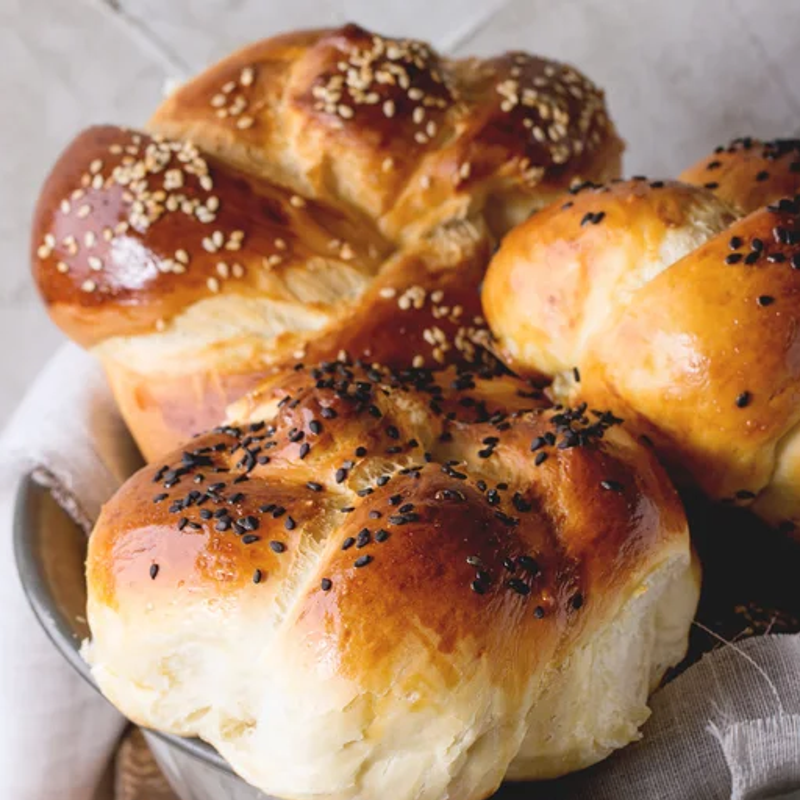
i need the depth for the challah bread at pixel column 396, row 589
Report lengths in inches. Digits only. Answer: 12.2
